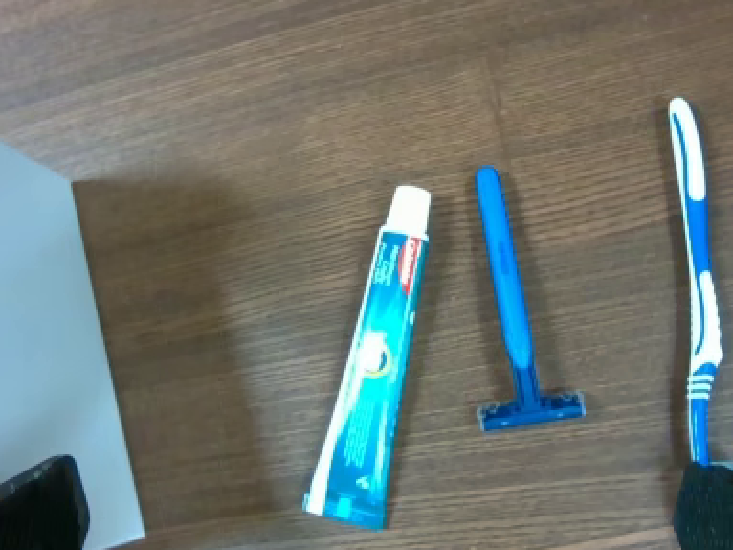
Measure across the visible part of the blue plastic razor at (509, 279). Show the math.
Real span ≈ 11.1 cm
Opposite edges: (491, 167), (533, 424)
Span in pixels = √((533 - 491)² + (424 - 167)²) = 260 px
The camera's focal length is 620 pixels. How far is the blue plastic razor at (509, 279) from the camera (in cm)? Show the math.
Distance from the camera = focal length · real span / span in pixels = 620 · 11.1 / 260 = 26.5 cm
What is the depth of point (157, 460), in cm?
28.3
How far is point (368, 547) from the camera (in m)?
0.258
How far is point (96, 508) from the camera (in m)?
0.262
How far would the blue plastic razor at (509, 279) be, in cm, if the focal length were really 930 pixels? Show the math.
Distance from the camera = focal length · real span / span in pixels = 930 · 11.1 / 260 = 39.7 cm
